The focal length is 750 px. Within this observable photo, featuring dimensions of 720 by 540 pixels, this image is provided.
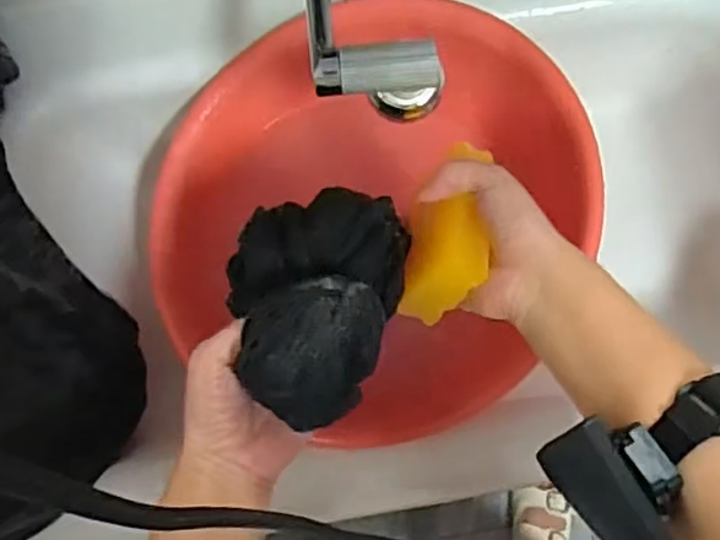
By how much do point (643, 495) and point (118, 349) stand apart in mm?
447

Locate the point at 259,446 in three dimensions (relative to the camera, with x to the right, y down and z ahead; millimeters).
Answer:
(-57, 101, 441)

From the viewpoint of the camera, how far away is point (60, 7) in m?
0.67

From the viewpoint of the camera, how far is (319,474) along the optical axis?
561mm

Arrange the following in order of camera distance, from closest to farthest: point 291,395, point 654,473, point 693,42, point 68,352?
point 654,473 → point 291,395 → point 68,352 → point 693,42

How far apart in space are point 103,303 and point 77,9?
0.881ft

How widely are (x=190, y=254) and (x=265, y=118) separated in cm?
13.6

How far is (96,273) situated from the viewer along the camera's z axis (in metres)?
0.71

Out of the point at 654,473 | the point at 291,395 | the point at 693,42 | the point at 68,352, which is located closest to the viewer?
the point at 654,473

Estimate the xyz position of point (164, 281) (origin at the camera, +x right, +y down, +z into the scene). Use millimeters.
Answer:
(-163, 9, 643)

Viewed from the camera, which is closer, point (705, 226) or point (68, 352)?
point (68, 352)

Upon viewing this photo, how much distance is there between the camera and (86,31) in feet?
2.27

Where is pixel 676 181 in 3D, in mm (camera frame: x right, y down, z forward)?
(302, -85, 695)

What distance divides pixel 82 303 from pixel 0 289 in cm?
6.0

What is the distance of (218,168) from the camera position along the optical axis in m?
0.66

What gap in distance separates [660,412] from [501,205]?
15.3 cm

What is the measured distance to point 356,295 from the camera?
1.372 feet

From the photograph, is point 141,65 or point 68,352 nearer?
point 68,352

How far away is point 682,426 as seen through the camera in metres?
0.35

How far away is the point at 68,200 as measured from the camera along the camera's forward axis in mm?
700

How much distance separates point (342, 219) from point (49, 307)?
0.29m

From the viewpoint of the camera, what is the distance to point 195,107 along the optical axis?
0.65m

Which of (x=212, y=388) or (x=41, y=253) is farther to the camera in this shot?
(x=41, y=253)
